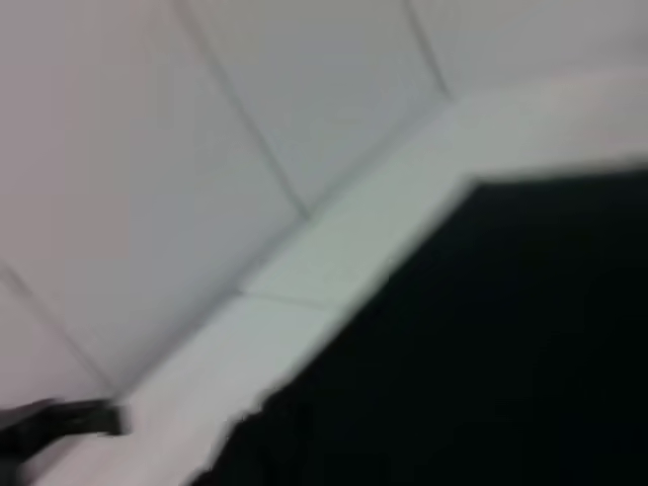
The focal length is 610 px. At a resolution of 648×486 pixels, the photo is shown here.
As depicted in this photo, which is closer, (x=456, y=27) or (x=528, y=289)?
(x=528, y=289)

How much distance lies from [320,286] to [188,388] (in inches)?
8.44

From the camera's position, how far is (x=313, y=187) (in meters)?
1.000

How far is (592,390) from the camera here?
1.485ft

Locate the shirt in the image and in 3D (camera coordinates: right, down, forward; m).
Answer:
(486, 354), at (0.138, 0.097, 0.543)

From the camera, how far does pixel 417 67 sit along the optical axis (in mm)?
1082

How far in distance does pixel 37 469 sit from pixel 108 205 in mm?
365

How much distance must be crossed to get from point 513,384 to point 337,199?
0.583 metres

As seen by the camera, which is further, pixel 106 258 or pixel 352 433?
pixel 106 258

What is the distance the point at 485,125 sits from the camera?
41.15 inches

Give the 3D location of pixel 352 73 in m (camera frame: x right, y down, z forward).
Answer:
(0.038, -0.282, 1.009)

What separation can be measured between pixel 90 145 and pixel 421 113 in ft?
1.880

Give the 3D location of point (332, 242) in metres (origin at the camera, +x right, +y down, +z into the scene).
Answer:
(0.004, -0.004, 0.941)

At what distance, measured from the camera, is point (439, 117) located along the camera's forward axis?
1130mm

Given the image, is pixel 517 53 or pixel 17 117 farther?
pixel 517 53

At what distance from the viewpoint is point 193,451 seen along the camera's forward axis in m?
0.652

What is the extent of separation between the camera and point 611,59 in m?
0.916

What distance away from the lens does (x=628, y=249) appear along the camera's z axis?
0.570m
